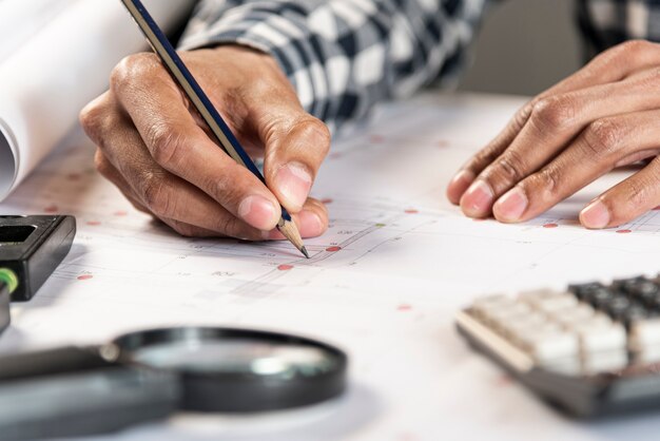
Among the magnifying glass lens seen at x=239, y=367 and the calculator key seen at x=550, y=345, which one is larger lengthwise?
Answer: magnifying glass lens
